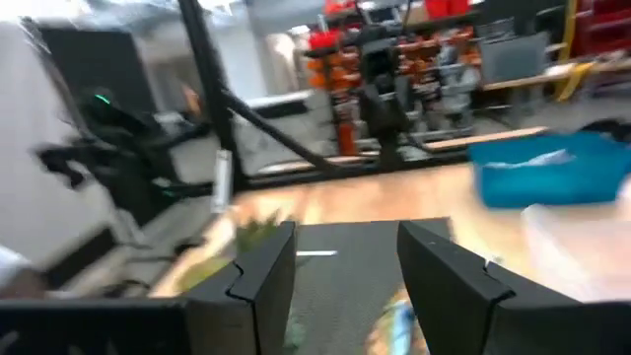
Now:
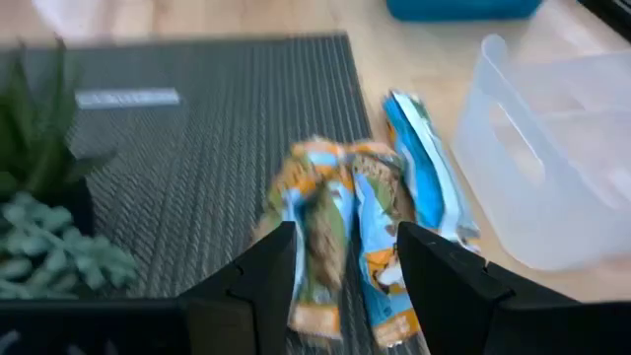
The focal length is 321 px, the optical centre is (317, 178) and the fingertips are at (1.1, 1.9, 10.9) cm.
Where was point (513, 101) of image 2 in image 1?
[551, 246]
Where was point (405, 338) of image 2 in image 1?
out of view
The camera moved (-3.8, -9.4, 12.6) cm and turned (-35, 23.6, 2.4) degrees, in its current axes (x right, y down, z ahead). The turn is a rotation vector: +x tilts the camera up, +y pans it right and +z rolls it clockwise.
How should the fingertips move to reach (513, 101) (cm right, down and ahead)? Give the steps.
Match in image 1: (551, 246)
Lens distortion: small
With the camera's turn undone = (551, 246) rotated by (35, -23.6, -2.4) degrees = (392, 38)
Parallax in x = 392 - 513 = -121 px
Pixels from centre = 392 - 317 = 75 px
Depth = (focal length · move right - pixels from centre · move ahead) / parallax = (321 · (-3.8) - 75 · 12.6) / (-121) = (-1219.8 - 945) / (-121) = -2164.8 / (-121) = 17.9 cm
Right of the camera = (x - centre x) · depth / focal length = (513 - 317) · 17.9 / 321 = 10.9 cm
Down from the camera = (y - centre y) · depth / focal length = (101 - 178) · 17.9 / 321 = -4.3 cm
From the fingertips = (right, down, depth) - fingertips = (10.9, -4.3, 17.9) - (1.1, 1.9, 10.9) = (9.8, -6.2, 7.0) cm
Between the fingers? no
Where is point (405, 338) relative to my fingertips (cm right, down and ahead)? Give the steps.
Match in image 1: out of view, so can't triangulate
Estimated depth ≈ 17.3 cm
Right of the camera = (x - centre x) · depth / focal length = (405 - 317) · 17.3 / 321 = 4.7 cm
Down from the camera = (y - centre y) · depth / focal length = (338 - 178) · 17.3 / 321 = 8.6 cm
From the fingertips = (right, down, depth) - fingertips = (4.7, 8.6, 17.3) - (1.1, 1.9, 10.9) = (3.6, 6.7, 6.4) cm
Between the fingers? no
